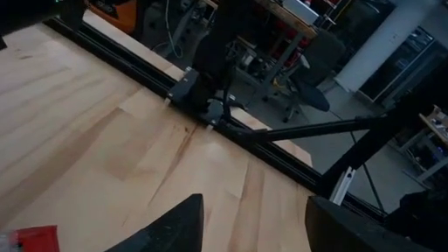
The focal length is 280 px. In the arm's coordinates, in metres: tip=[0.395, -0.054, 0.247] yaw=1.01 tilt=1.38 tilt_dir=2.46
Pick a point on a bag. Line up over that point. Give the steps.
Bag: pixel (4, 243)
Spot straight below the gripper: below the picture
Gap right in the picture ≈ -0.117 m
Gap up in the picture ≈ 0.096 m
Picture right, in the arm's axes = (cos(yaw), sin(yaw)) = (cos(1.01), sin(1.01)) = (0.532, 0.847)
Picture up, in the arm's axes = (-sin(yaw), cos(yaw)) = (-0.847, 0.532)
Move = gap right × picture right + gap up × picture up = -0.117 × (0.532, 0.847) + 0.096 × (-0.847, 0.532) = (-0.144, -0.048) m
Target = tip + move = (0.395, -0.054) + (-0.144, -0.048) = (0.251, -0.102) m
Distance to move = √((-0.144)² + (-0.048)²) = 0.152 m
Already lined up (within 0.02 m)? 0.152 ≥ 0.02, so no
